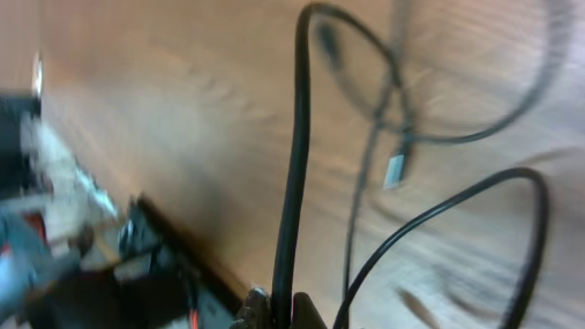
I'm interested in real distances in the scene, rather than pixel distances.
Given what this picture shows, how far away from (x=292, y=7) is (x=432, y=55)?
129mm

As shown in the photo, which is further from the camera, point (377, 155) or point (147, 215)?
point (147, 215)

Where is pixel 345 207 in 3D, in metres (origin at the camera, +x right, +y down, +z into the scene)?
(0.043, 0.035, 0.304)

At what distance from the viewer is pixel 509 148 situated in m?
0.224

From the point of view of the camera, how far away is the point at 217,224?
41.7 cm

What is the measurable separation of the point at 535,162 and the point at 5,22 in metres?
0.810

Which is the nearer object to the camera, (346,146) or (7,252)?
(346,146)

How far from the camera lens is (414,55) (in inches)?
9.99

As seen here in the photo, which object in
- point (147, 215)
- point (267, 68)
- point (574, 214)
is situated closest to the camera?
point (574, 214)

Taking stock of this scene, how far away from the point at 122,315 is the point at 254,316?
0.318m

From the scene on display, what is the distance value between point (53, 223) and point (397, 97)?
3564 millimetres

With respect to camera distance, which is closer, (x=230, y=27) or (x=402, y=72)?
(x=402, y=72)

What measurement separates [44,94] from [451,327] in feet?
2.616

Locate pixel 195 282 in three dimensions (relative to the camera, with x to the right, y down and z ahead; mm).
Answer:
(-108, 131, 412)

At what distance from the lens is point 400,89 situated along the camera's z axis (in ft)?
0.864

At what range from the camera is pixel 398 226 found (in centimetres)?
27.6

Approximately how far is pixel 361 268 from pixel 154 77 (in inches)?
13.28

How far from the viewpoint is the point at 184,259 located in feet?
1.410

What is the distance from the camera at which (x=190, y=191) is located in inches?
17.36

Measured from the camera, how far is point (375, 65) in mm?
273

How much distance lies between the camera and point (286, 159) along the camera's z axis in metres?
0.338

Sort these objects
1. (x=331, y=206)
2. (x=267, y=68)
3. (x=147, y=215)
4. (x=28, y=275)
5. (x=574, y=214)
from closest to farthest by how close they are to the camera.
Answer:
(x=574, y=214) → (x=331, y=206) → (x=267, y=68) → (x=147, y=215) → (x=28, y=275)

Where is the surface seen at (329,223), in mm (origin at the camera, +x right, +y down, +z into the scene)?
(31, 50, 317)
